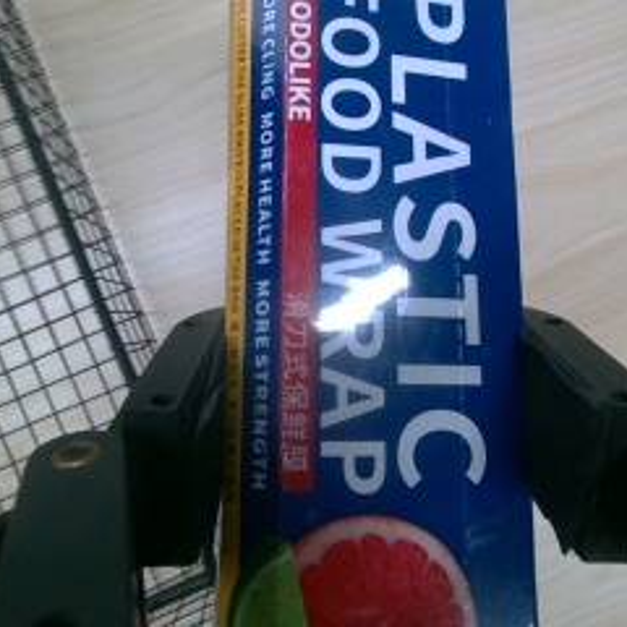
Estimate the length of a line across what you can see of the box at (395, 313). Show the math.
Real size ≈ 4.5 cm
Endpoints: (228, 313), (518, 313)
Apparent size = 518 − 228 = 290 px
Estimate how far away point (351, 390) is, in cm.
8.3
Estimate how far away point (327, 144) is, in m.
0.089
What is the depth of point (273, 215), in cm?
8.6
